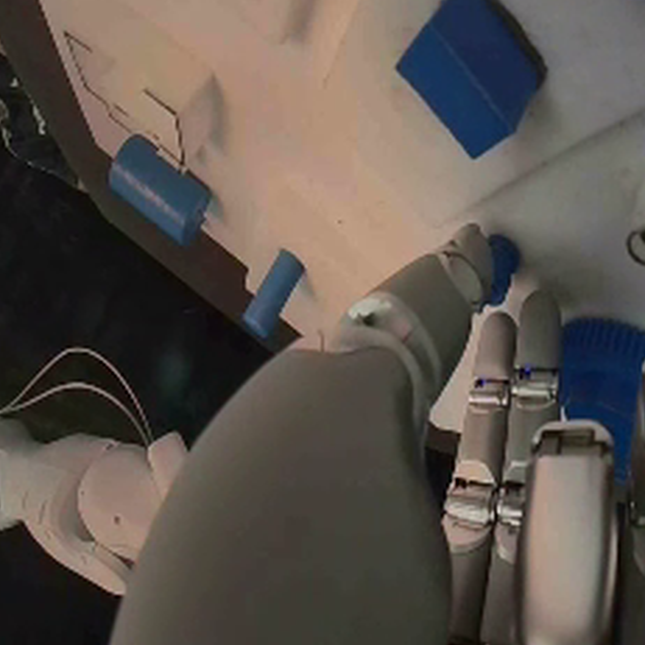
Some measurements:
Need the camera-distance difference: the point at column 177, row 188 minus the point at column 582, row 297. -> 11.8 cm
Work out whether the point at column 238, row 230 or the point at column 238, row 188 is the more distant one. -> The point at column 238, row 230
Give me the depth of the point at column 481, row 163. -> 8.8 cm
Camera-to-point at column 428, row 101 range? -> 6.6 cm
please estimate depth for the point at column 615, row 411 -> 9.8 cm
The point at column 238, row 230 from the point at column 177, row 188, distance? -> 5.1 cm
